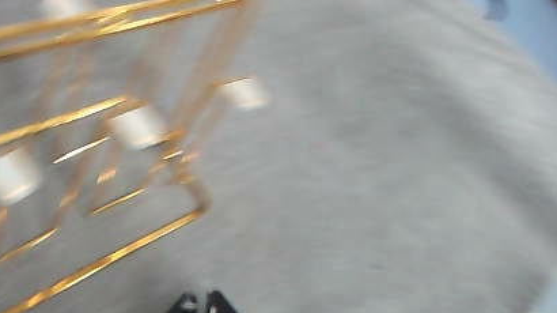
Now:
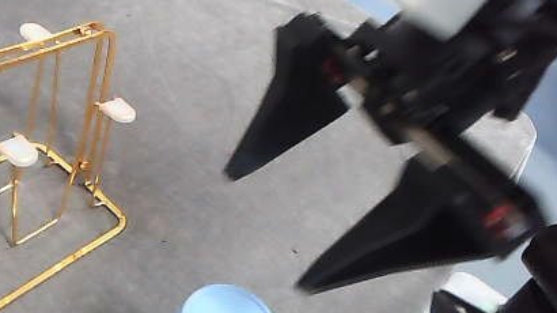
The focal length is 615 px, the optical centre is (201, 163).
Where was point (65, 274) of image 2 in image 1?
[140, 255]
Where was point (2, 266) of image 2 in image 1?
[76, 234]
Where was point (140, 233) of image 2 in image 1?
[220, 220]
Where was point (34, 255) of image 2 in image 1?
[111, 227]
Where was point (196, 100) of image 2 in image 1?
[293, 78]
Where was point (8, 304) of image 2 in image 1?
[79, 277]
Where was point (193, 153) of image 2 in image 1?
[284, 139]
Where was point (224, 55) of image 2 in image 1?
[328, 31]
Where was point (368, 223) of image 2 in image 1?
moved
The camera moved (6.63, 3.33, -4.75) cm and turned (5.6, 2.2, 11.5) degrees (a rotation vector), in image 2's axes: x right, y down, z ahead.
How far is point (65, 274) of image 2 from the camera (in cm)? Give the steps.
Match in image 1: (140, 255)
Lens distortion: small
Without the rotation = (140, 255) rotated by (-5.6, -2.2, -11.5) degrees = (141, 331)
Disparity in x = 141 − 65 = 76 px
Pixels from centre = 141 − 201 = -60 px
Depth = (focal length × move right − pixels from centre × move ahead) ÷ disparity = (615 × 6.63 − (-60) × (-4.75)) ÷ 76 = (4077.45 − 285) ÷ 76 = 3792.45 ÷ 76 = 49.9 cm
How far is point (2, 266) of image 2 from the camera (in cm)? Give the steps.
Match in image 1: (76, 234)
Lens distortion: small
Without the rotation = (76, 234) rotated by (-5.6, -2.2, -11.5) degrees = (72, 323)
Disparity in x = 72 − 2 = 70 px
Pixels from centre = 72 − 201 = -129 px
Depth = (focal length × move right − pixels from centre × move ahead) ÷ disparity = (615 × 6.63 − (-129) × (-4.75)) ÷ 70 = (4077.45 − 612.75) ÷ 70 = 3464.7 ÷ 70 = 49.5 cm
